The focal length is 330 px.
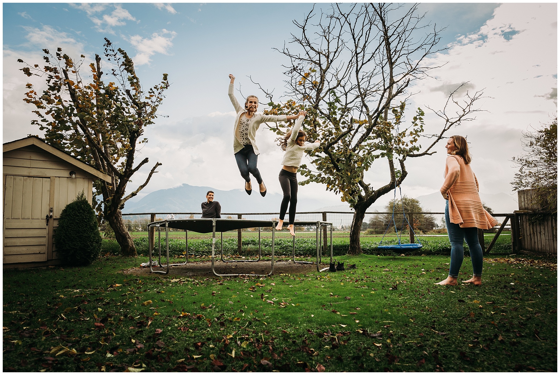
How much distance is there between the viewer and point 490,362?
2348mm

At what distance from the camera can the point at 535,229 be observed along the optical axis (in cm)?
955

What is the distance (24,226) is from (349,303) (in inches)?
287

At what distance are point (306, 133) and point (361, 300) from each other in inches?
97.6

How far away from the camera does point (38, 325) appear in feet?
10.2

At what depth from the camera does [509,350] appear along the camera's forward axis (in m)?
2.51

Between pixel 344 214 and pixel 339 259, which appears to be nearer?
pixel 339 259

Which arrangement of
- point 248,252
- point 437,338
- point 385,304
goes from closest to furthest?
point 437,338
point 385,304
point 248,252

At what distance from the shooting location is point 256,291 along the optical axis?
186 inches

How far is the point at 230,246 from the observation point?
11.1 metres

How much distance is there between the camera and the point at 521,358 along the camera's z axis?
7.81 ft

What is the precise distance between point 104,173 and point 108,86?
231cm

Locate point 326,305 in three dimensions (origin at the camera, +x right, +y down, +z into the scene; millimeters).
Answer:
(554, 1407, 3928)

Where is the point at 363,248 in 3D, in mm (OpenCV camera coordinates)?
(2653, 1956, 10469)

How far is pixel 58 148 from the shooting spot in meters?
7.65

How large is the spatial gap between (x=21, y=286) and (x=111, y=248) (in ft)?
18.6

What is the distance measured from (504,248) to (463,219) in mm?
7717

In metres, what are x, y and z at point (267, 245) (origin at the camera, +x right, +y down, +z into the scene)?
(-0.44, 2.01, 11.34)

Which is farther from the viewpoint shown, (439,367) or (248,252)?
(248,252)

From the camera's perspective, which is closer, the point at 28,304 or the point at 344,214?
the point at 28,304

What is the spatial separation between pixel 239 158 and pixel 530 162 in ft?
31.9

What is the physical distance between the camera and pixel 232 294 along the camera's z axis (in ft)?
14.8

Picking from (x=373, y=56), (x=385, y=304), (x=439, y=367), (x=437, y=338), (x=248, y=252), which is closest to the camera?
(x=439, y=367)
